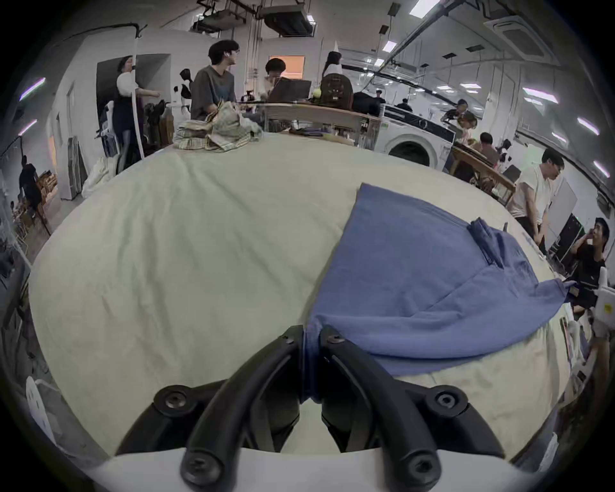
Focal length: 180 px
How far from the camera would you say the spot at (373, 314) is? Don't use digits. sixteen centimetres
Work out how far the spot at (230, 225) is from the camera's viewpoint. Don't use digits. twenty-five centimetres
Tell which is farther away: the spot at (331, 197) or the spot at (203, 131). the spot at (203, 131)
From the camera's viewpoint, is the spot at (270, 373) closer in than the spot at (172, 131)? yes
Where along the depth axis is the spot at (257, 201), counting from the camera? Don't use digits. thirty centimetres
